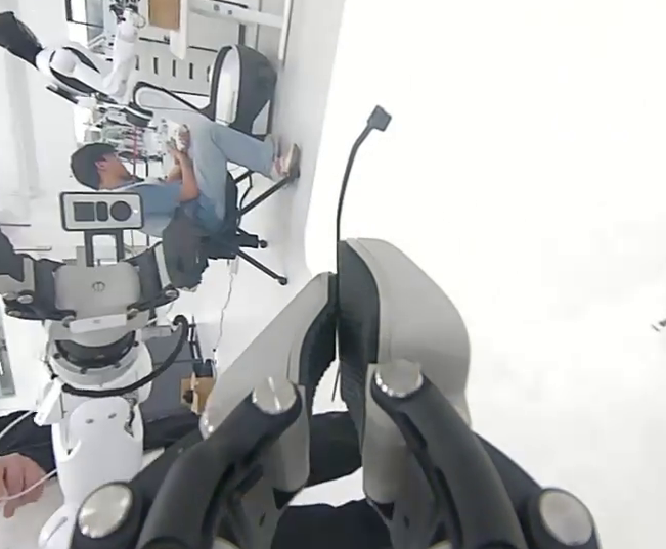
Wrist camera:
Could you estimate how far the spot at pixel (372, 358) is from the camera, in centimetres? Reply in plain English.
It's roughly 10.1 cm from the lens.
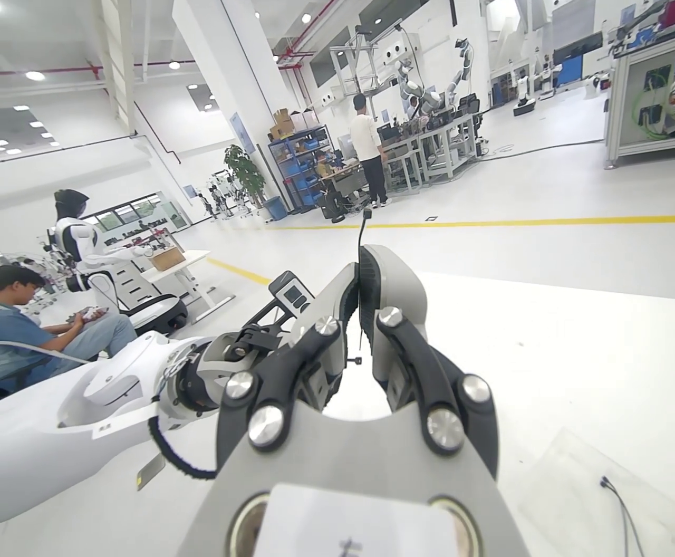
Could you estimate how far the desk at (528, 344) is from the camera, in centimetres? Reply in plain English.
It's roughly 41.9 cm from the lens.
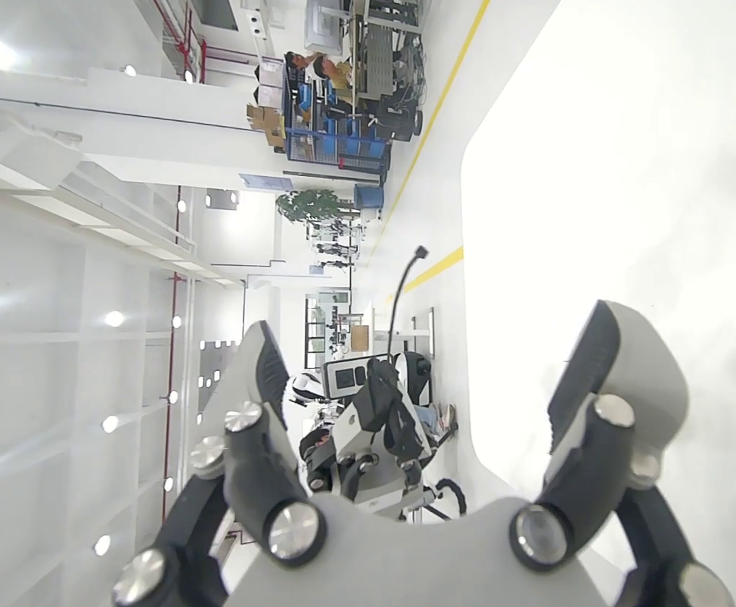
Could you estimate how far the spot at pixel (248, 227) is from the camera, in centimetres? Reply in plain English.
It's roughly 716.9 cm from the lens.
